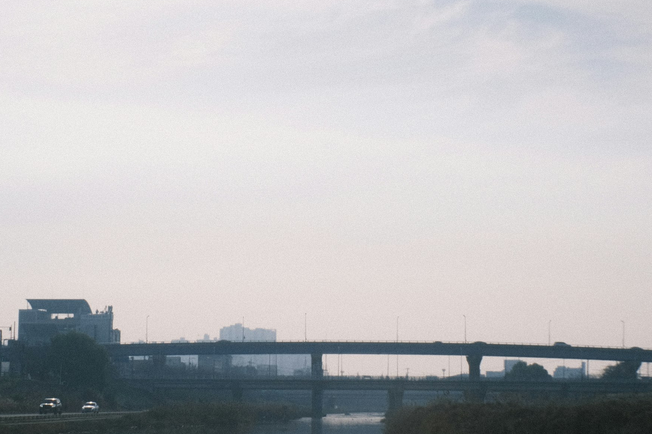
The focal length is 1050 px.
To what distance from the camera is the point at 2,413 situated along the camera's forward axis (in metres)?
77.4

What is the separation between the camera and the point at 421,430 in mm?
71208

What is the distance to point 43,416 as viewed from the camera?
74569 millimetres

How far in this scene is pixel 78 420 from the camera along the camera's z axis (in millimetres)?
72779

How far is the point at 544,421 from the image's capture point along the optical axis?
4503 cm

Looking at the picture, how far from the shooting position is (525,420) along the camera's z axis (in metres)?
47.2
